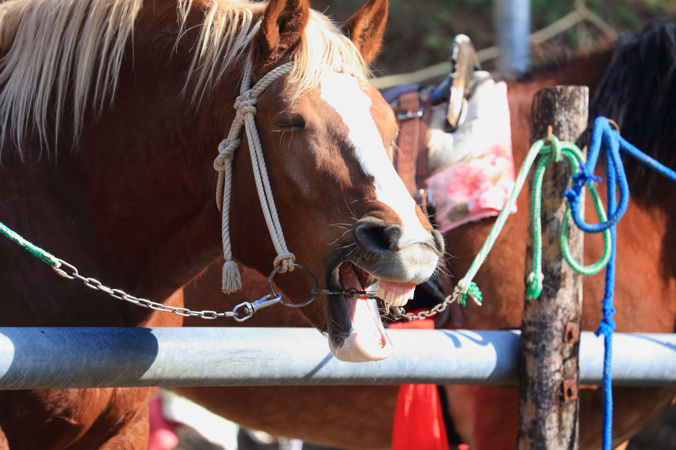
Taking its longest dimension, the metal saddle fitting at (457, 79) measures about 28 centimetres.
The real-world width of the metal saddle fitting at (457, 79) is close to 8 centimetres.
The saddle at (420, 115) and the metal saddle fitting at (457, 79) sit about 15 centimetres from each other.
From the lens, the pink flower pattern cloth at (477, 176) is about 250 centimetres away.
